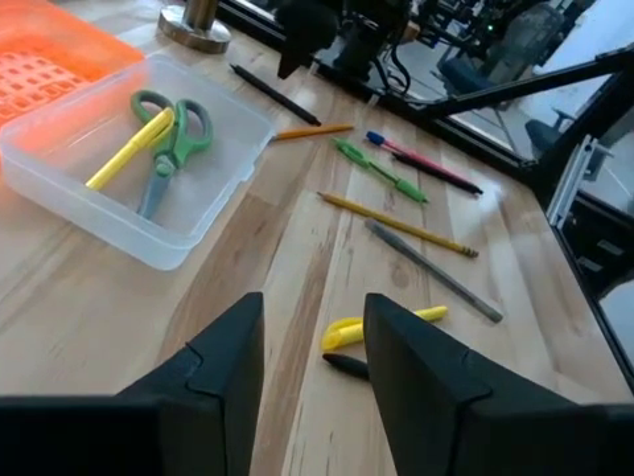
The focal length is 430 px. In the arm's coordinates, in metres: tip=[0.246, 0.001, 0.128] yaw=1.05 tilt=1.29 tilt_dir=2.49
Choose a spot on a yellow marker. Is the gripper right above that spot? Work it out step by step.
Yellow marker: pixel (127, 148)
Spot straight below the gripper: below the image
Error right in the image ~ -0.092 m
Error up in the image ~ 0.217 m
Image right, in the arm's axes = (cos(yaw), sin(yaw)) = (cos(1.05), sin(1.05)) = (0.498, 0.867)
Image up, in the arm's axes = (-sin(yaw), cos(yaw)) = (-0.867, 0.498)
Move = error right * image right + error up * image up = -0.092 * (0.498, 0.867) + 0.217 * (-0.867, 0.498) = (-0.234, 0.028) m
Goal = tip + move = (0.246, 0.001) + (-0.234, 0.028) = (0.012, 0.029) m
Distance to move = sqrt((-0.234)**2 + 0.028**2) = 0.236 m
Lined up (within 0.02 m)? 0.236 >= 0.02, so no
